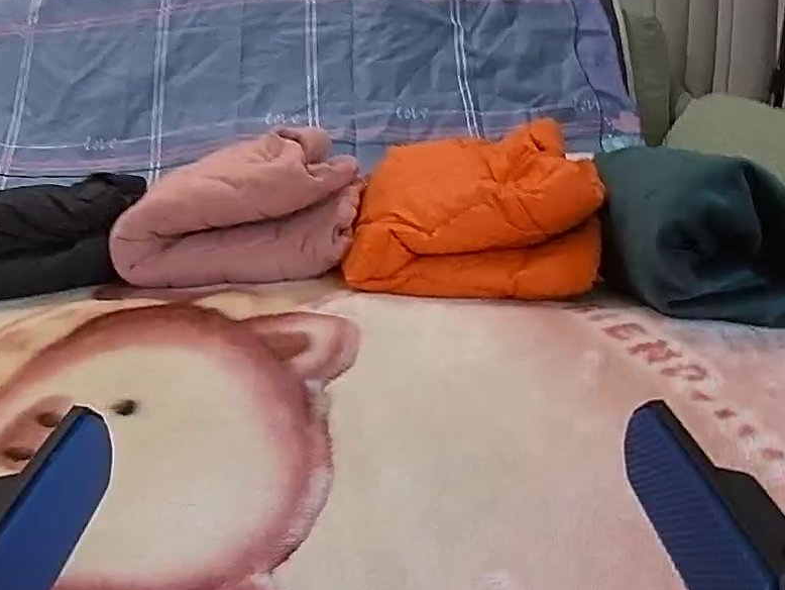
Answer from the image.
**Question:** I'm wondering how far the fleece at (260,210) is from the orange jacket at (490,219). (in cm) Just the number.
**Answer:** 20.1

**Question:** What's your best estimate of how long the fleece at (260,210) is, in cm? Just the number.
**Answer:** 21.8

